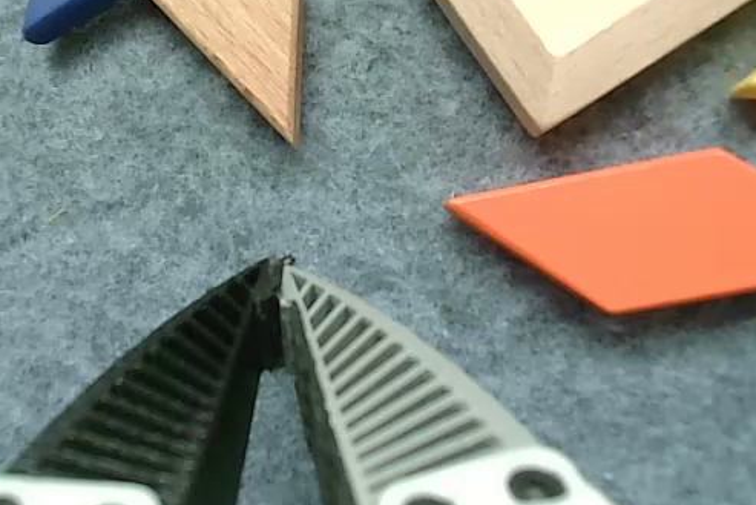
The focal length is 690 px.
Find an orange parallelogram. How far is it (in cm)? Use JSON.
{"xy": [695, 226], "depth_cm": 11.8}
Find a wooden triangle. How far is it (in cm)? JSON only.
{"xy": [243, 16], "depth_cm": 13.3}
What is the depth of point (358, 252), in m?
0.136
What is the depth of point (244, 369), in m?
0.108
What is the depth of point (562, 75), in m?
0.124
